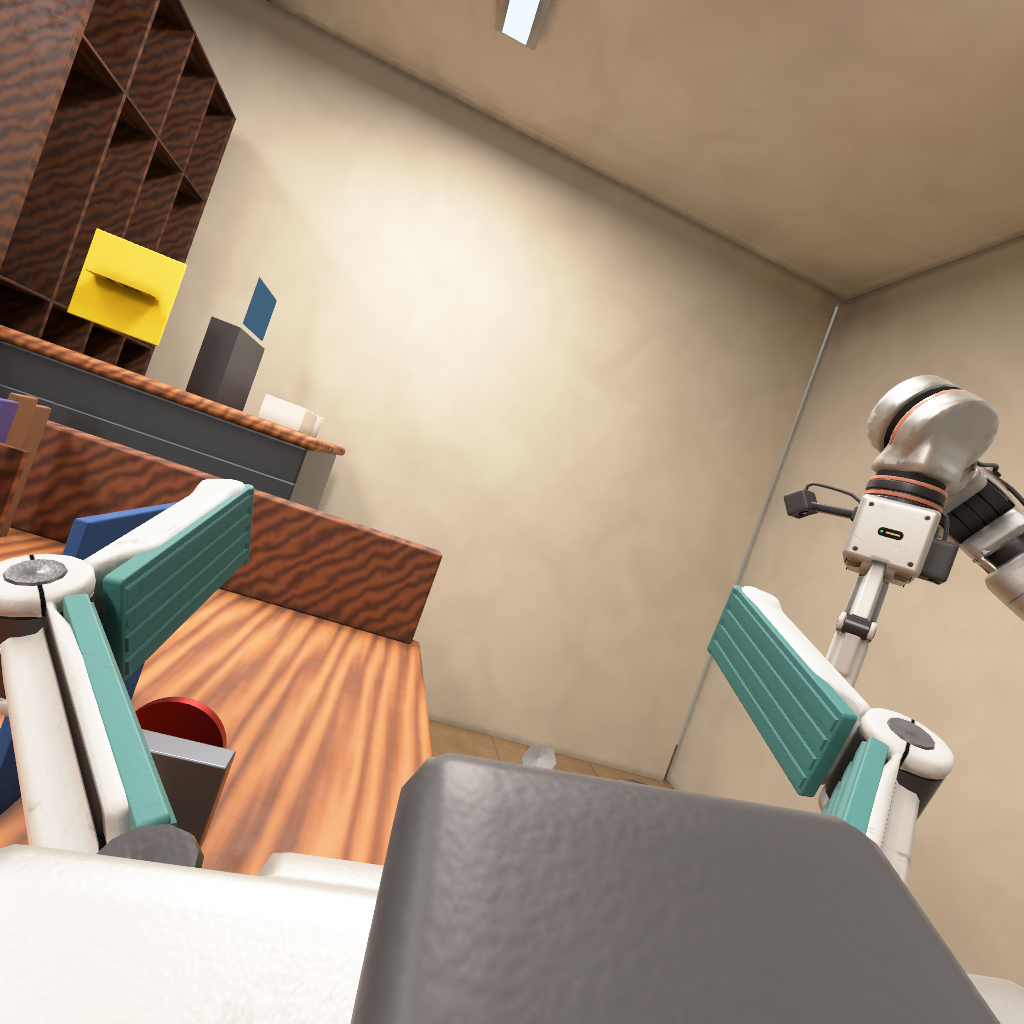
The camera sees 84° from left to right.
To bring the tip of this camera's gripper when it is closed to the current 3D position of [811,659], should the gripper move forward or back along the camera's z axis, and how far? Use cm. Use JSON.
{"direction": "back", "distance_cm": 3.3}

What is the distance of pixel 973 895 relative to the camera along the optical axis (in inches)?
70.07

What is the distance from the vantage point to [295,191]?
8.888 ft

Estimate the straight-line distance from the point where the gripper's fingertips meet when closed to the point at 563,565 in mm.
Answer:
2981

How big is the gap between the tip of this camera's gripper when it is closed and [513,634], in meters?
3.001

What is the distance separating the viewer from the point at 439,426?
293.2 cm

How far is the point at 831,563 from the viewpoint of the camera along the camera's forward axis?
2.772 m

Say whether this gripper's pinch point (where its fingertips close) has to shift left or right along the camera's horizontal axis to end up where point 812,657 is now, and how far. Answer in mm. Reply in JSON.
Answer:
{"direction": "right", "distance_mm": 79}

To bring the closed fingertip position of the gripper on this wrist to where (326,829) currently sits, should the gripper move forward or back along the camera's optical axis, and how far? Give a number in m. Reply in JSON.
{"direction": "forward", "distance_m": 0.487}

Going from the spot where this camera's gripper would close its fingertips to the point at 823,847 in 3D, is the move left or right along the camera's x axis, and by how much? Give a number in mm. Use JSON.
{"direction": "right", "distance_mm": 24}

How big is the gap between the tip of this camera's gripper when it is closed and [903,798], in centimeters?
10.9

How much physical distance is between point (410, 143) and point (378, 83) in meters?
0.301

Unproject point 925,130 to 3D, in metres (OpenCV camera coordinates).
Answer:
(1.524, -1.406, 2.082)

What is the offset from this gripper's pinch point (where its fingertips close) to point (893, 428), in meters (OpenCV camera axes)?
(0.359, -0.095, 0.352)

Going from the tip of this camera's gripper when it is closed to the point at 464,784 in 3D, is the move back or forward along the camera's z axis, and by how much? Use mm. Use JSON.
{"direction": "back", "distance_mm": 139}

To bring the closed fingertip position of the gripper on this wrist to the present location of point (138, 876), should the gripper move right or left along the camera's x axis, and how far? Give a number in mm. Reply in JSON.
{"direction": "left", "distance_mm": 24}

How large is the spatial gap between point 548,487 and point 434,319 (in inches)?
41.48

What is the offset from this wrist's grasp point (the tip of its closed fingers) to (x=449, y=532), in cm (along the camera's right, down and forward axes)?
(-32.5, 9.0, 281.4)

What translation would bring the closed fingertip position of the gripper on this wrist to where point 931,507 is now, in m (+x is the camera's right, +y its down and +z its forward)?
(0.379, -0.022, 0.331)

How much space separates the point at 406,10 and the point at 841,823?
3.214 m
